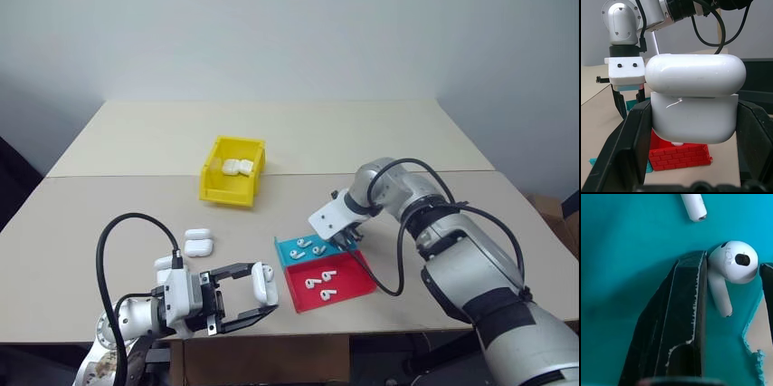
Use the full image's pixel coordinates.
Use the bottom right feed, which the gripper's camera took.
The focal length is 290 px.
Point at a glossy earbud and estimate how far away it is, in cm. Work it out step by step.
Location: (732, 263)
Endpoints: (712, 297), (746, 243)
Size in pixels = √((746 - 712)² + (297 - 243)²) = 64 px
Physical size ≈ 2.2 cm
Distance = focal length × physical size / size in pixels = 290 × 2.2 / 64 = 10.0 cm
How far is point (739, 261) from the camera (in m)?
0.092
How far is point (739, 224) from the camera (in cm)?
10.1
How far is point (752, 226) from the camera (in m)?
0.102
